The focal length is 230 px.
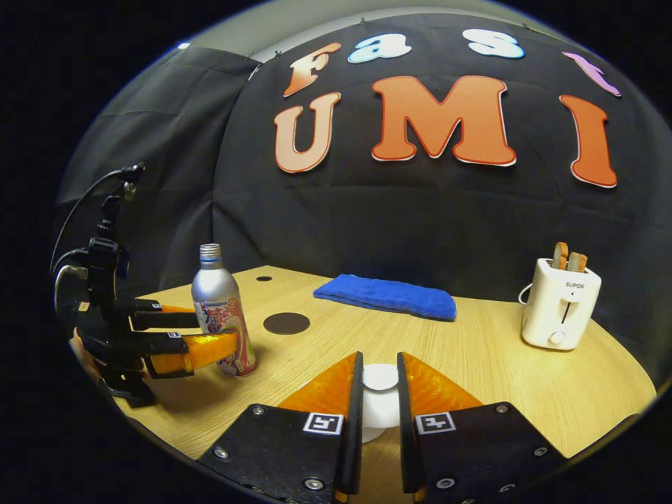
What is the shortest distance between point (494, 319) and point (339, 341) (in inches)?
13.42

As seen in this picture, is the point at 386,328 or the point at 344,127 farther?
the point at 344,127

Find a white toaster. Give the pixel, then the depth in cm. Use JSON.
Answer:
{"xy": [560, 303], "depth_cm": 20.0}

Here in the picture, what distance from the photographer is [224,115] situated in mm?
844

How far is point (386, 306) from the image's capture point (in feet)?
1.59

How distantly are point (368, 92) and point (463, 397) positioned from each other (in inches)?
29.79

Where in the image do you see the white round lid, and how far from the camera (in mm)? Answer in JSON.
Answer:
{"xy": [380, 400], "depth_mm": 95}

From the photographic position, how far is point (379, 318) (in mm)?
449

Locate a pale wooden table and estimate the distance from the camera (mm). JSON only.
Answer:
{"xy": [487, 364], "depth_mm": 241}

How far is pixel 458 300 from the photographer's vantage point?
1.651 feet

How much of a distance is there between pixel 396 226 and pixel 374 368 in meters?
0.49

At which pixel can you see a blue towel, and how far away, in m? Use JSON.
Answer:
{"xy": [386, 296], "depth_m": 0.518}

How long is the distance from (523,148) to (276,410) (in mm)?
608

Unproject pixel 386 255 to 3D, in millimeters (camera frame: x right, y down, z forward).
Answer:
(137, 12, 606)

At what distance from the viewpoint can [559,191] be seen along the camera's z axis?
29.0 cm

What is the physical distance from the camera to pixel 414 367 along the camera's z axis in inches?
4.46

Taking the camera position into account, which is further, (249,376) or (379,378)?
(249,376)

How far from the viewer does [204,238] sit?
887mm

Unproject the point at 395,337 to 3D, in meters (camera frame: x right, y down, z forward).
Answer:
(0.101, 0.174, 0.366)

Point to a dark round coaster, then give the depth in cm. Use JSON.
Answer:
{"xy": [286, 323], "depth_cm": 42.6}

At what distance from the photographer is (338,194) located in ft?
2.08

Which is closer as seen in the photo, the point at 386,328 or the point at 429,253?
the point at 386,328
